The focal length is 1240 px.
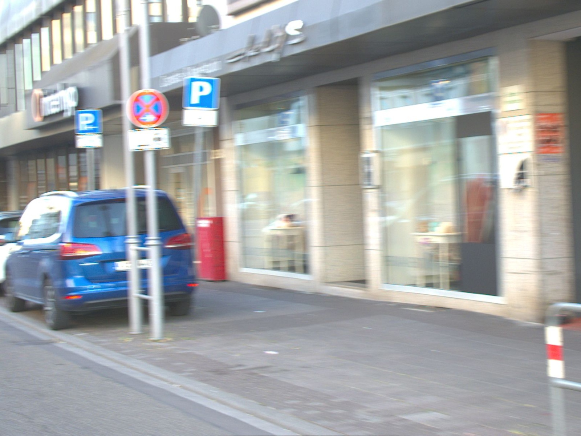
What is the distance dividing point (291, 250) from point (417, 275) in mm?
5020

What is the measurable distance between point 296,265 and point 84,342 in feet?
24.2

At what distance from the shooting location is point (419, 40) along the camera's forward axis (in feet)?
49.0

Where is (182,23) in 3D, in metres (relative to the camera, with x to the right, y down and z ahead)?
(-1.94, -3.46, 22.26)

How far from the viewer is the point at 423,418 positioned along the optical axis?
8.46 m

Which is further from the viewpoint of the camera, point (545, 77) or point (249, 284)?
point (249, 284)

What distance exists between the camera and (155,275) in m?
15.4

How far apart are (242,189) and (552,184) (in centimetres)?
899

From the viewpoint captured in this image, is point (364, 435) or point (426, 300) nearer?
point (364, 435)

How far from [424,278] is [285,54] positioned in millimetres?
3473

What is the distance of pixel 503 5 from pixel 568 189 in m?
2.31

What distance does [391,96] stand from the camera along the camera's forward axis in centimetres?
1617

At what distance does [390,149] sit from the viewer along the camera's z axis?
52.8 ft

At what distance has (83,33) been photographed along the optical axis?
31867 millimetres

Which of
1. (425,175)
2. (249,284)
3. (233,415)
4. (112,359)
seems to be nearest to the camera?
(233,415)

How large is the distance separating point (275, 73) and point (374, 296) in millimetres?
3535

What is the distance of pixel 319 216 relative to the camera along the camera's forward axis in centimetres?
1822

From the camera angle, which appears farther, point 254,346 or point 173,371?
point 254,346

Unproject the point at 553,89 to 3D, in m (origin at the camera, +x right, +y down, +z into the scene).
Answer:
(2.74, -1.32, 12.91)

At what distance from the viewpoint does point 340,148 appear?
59.0ft

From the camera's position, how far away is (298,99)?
20044 mm

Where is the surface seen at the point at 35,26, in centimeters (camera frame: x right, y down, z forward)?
(-750, -558, 3664)

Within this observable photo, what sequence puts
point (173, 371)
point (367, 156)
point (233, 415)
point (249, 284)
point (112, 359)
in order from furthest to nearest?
point (249, 284)
point (367, 156)
point (112, 359)
point (173, 371)
point (233, 415)
